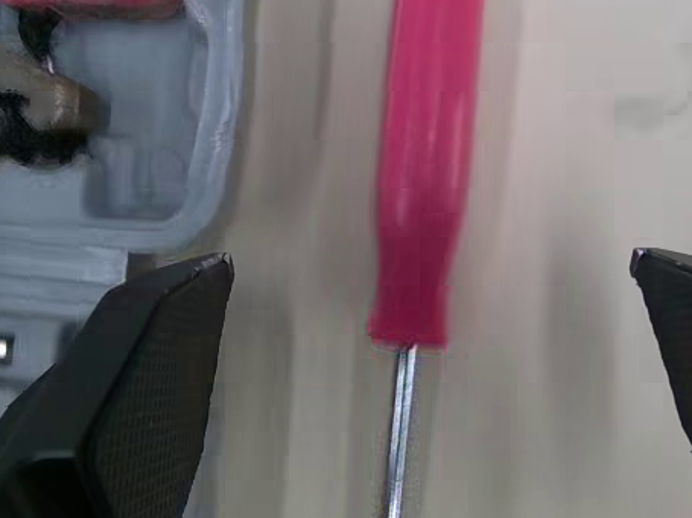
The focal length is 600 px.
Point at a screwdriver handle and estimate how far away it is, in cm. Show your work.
Pixel: (426, 213)
Endpoints: (380, 145), (471, 153)
Apparent size = √((471 - 380)² + (153 - 145)²) = 91 px
Actual size ≈ 2.0 cm
Depth = focal length · actual size / apparent size = 600 · 2.0 / 91 = 13.2 cm
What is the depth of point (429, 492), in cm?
13.9
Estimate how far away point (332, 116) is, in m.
0.146
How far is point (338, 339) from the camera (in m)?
0.142
